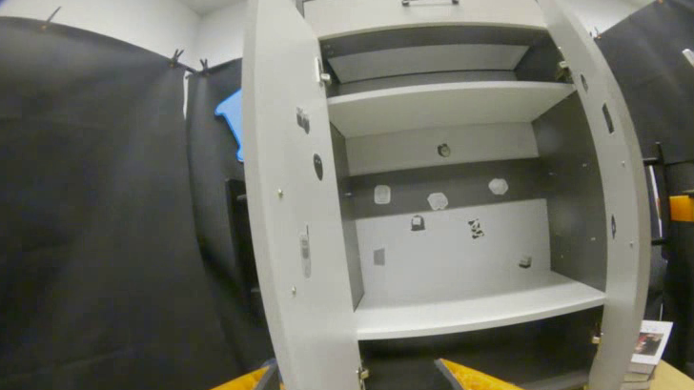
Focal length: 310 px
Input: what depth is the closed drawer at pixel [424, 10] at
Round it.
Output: That's 48 cm.
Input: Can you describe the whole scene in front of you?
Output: I'm facing a tall white and grey cabinet with its two doors standing open, showing mostly bare shelves and several small grey, black and white patches on the inside surfaces. Black curtains hang on both sides, with a blue object partly visible to the left and a book or booklet at the lower right. Two yellow-and-black gripper fingers show at the bottom edge of my view.
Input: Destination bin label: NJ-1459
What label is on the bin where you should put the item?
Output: The destination bin label is NJ-1459.
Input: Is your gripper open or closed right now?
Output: It's open.
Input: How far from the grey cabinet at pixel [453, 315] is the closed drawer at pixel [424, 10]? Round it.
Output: roughly 66 cm
